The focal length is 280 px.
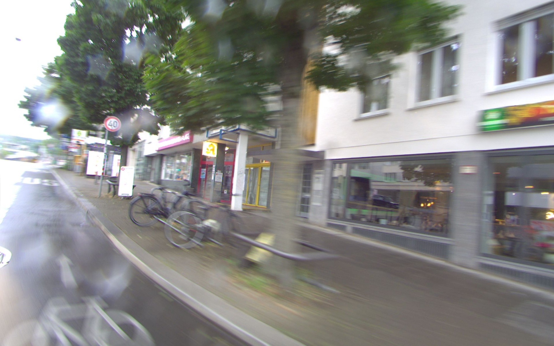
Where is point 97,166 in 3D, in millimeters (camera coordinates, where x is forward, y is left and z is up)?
(17454, 11047, 853)

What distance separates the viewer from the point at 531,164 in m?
6.75

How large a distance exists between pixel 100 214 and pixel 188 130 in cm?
388

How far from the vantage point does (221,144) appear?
51.3ft

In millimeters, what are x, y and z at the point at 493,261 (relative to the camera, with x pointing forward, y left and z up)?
(6407, -4852, -1761)

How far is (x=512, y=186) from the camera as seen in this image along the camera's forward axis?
11.5 meters

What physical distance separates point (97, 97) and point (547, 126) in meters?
15.7

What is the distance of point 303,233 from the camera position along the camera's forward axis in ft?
29.0

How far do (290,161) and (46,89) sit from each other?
112 feet

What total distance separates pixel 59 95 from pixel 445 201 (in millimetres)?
35797

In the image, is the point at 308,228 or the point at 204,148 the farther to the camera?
the point at 204,148

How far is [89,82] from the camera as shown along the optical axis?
11666 mm

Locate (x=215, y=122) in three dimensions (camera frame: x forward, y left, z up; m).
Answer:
(5.67, 1.26, 1.11)

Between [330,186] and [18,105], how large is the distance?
102 feet

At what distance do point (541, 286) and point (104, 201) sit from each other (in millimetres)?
12792

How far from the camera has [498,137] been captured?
6583mm

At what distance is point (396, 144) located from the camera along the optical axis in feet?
28.2

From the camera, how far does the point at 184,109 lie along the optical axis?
224 inches

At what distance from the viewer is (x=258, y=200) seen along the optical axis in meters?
14.6

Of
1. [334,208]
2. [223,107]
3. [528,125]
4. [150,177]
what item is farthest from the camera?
[150,177]

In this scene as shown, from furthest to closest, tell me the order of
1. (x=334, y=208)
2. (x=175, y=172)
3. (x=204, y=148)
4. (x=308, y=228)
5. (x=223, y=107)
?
(x=175, y=172) → (x=204, y=148) → (x=334, y=208) → (x=308, y=228) → (x=223, y=107)

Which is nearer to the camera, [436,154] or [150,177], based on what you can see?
[436,154]
